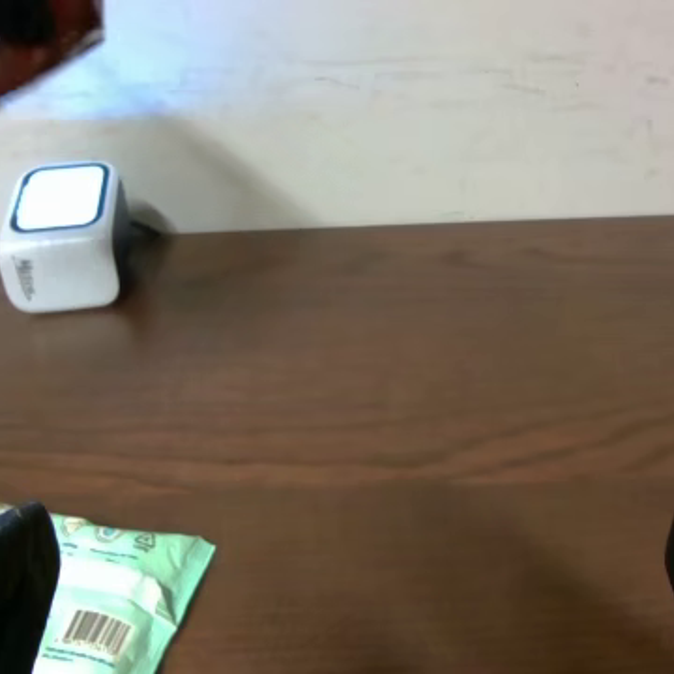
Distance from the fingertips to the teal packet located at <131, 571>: 7.7 inches.
